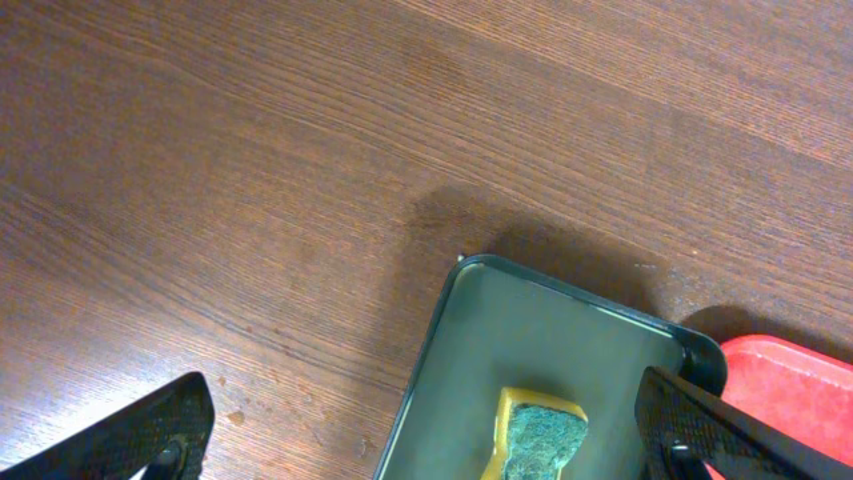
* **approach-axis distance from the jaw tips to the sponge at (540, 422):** 13.0 cm
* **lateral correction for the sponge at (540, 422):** right by 7.4 cm
